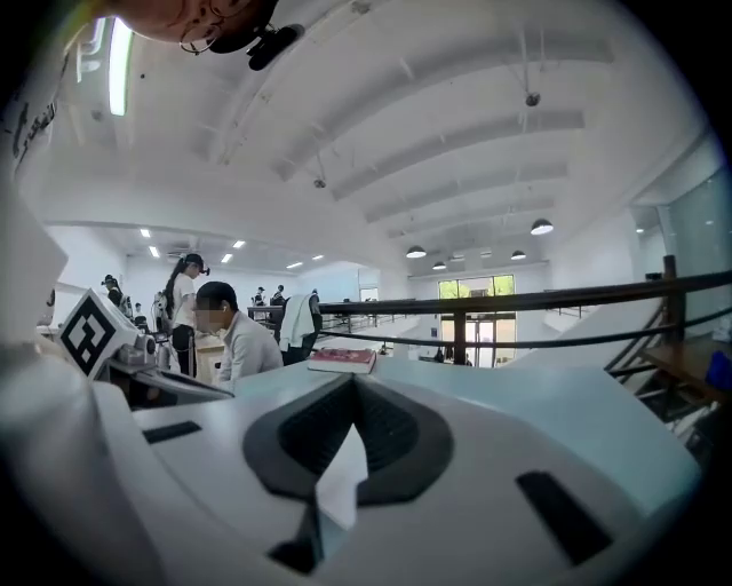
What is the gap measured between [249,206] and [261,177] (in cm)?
62.0

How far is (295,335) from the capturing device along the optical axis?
1.170m

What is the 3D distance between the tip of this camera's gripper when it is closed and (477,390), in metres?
0.536

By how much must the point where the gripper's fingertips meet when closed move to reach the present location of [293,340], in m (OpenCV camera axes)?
(-0.470, 0.298, 1.061)

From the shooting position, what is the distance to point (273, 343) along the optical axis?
897 millimetres

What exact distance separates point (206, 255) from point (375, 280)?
581.3 cm

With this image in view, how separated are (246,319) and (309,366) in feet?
1.477

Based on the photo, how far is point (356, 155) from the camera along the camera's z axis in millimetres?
2802

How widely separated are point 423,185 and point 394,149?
1.439m

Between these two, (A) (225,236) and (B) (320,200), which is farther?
(B) (320,200)

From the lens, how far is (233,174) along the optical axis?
229.5cm

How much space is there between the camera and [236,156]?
2077mm

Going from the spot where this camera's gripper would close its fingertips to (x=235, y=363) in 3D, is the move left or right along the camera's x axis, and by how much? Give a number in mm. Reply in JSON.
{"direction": "left", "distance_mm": 589}

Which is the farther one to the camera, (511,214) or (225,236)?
(511,214)

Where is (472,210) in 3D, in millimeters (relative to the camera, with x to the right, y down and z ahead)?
(3423, -2469, 4412)

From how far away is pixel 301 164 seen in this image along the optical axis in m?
2.608

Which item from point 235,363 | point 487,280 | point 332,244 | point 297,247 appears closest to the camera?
point 235,363

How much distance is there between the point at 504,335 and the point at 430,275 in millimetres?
3714

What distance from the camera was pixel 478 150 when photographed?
7.926 feet

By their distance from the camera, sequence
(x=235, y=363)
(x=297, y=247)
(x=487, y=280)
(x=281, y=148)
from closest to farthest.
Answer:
(x=235, y=363) < (x=281, y=148) < (x=297, y=247) < (x=487, y=280)

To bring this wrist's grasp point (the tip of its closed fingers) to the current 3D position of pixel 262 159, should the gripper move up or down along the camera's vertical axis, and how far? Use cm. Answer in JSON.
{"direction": "up", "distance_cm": 243.4}

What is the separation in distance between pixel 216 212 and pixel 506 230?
7622mm

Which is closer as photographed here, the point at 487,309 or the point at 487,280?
the point at 487,309

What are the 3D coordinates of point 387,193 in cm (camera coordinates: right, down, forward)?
(70.7, -253.8, 412.4)

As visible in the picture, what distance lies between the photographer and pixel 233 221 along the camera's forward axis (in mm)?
2490

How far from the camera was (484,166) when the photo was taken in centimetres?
281.8

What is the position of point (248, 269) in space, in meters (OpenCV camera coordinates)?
(-4.065, -0.801, 5.670)
